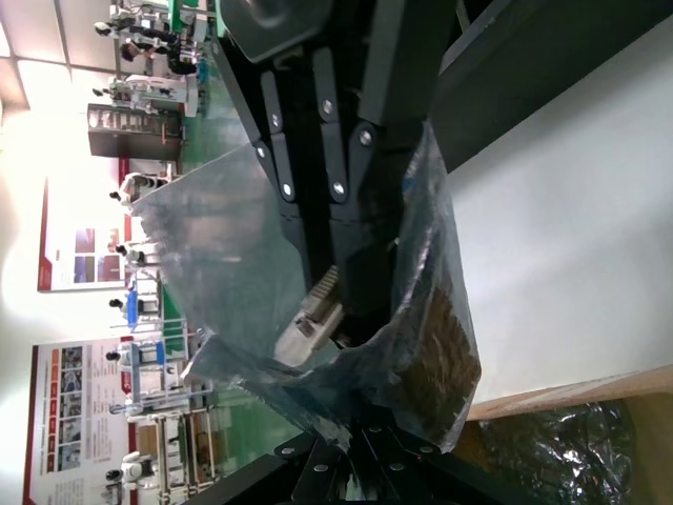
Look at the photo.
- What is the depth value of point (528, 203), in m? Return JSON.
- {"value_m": 0.44}
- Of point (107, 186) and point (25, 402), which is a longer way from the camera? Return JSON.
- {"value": "point (107, 186)"}
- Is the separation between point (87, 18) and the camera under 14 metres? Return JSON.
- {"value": true}
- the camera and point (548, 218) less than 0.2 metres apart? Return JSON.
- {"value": false}
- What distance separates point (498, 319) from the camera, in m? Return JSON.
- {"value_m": 0.48}
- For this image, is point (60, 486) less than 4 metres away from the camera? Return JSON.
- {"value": false}
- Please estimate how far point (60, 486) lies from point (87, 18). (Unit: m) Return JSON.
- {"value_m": 6.50}
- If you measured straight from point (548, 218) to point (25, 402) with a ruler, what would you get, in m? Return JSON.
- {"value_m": 7.43}
